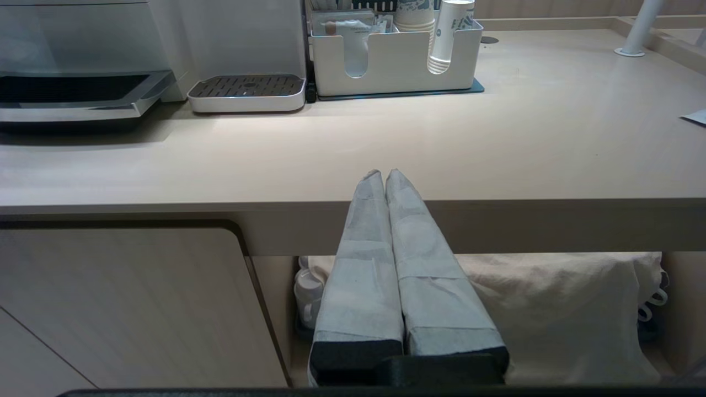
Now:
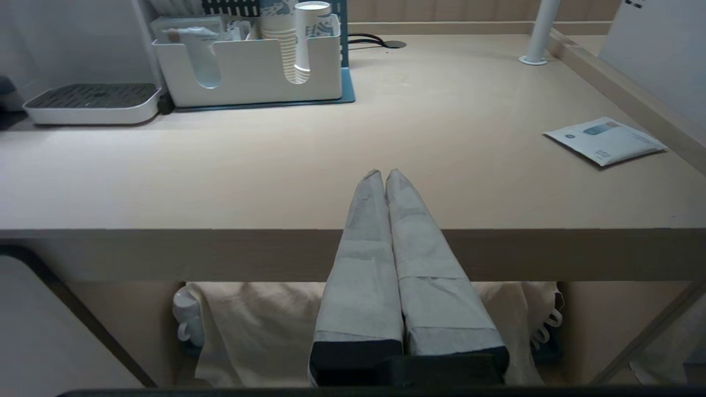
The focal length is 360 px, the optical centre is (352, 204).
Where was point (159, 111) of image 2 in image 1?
[305, 100]
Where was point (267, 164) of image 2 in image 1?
[438, 145]
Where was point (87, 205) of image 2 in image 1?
[294, 181]
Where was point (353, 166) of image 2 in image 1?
[520, 147]
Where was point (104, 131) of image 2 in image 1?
[263, 118]
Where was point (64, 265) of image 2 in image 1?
[264, 238]
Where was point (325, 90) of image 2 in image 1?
[458, 80]
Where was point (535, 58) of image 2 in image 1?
[634, 50]
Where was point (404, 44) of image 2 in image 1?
[495, 40]
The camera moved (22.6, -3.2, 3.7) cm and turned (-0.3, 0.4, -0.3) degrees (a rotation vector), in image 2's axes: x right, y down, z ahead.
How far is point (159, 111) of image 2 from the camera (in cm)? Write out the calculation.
Match in image 1: (305, 100)
Lens distortion: small
Corrected for the turn = (305, 100) rotated by (0.3, -0.4, 0.3) degrees = (303, 98)
Disparity in x = 303 - 159 = 144 px
Pixels from centre = 303 - 352 = -49 px
Depth = (focal length * move right - pixels from centre * move ahead) / disparity = (360 * 22.6 - (-49) * 3.7) / 144 = (8136 - (-181.3)) / 144 = 8317.3 / 144 = 57.8 cm
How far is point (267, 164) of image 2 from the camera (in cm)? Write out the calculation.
Match in image 1: (438, 145)
Lens distortion: small
Corrected for the turn = (438, 145) rotated by (0.3, -0.4, 0.3) degrees = (436, 144)
Disparity in x = 436 - 267 = 169 px
Pixels from centre = 436 - 352 = 84 px
Depth = (focal length * move right - pixels from centre * move ahead) / disparity = (360 * 22.6 - 84 * 3.7) / 169 = (8136 - 310.8) / 169 = 7825.2 / 169 = 46.3 cm
